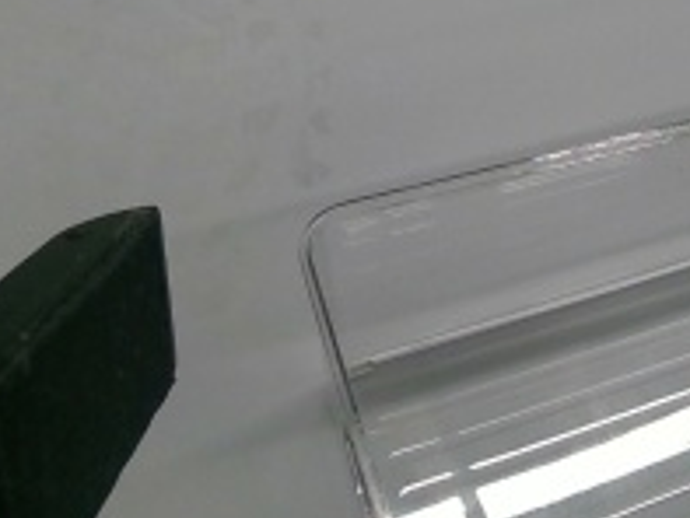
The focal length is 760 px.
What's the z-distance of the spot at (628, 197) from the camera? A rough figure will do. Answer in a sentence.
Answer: The spot at (628, 197) lies at roughly 25 centimeters from the camera.
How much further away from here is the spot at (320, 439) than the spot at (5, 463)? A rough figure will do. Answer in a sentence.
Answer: Subtracting the depth of the spot at (5, 463) from that of the spot at (320, 439) gives 14 centimeters.
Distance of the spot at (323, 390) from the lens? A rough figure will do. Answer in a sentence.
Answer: The range from the camera to the spot at (323, 390) is 22 centimeters.
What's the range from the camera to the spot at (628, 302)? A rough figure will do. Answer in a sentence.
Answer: Measured from the camera, the spot at (628, 302) is 23 centimeters away.
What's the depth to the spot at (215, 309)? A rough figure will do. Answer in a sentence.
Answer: The scene depth at the spot at (215, 309) is 23 centimeters.
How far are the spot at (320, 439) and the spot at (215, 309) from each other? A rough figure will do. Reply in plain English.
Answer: Straight-line distance, the spot at (320, 439) to the spot at (215, 309): 5 centimeters.
